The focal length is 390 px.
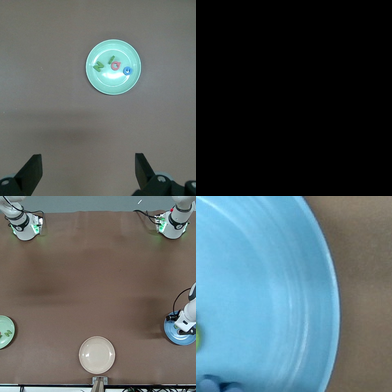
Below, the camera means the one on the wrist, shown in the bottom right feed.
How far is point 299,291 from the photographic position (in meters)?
0.199

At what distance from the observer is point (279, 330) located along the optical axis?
0.206 meters

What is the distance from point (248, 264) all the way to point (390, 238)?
74mm

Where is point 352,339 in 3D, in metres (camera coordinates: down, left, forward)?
(0.025, -0.030, 0.221)

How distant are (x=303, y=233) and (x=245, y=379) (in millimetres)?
84

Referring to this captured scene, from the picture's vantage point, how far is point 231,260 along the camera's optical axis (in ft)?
0.662

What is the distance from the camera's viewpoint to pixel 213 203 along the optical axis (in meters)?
0.195

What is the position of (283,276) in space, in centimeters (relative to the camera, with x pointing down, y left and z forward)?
(-0.9, 0.6, 20.0)

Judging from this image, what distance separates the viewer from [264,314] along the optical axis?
8.13 inches

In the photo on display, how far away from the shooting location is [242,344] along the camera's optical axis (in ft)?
0.684

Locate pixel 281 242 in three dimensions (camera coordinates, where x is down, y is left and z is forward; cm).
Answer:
(-2.5, 0.7, 19.4)

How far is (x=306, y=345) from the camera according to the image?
201 mm

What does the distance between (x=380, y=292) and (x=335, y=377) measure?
0.170ft

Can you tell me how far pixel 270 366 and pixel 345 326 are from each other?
4.6cm

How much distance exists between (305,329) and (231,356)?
0.140ft

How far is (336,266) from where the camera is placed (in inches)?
8.43

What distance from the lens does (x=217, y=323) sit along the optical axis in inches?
8.13

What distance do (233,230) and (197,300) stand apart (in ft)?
0.135
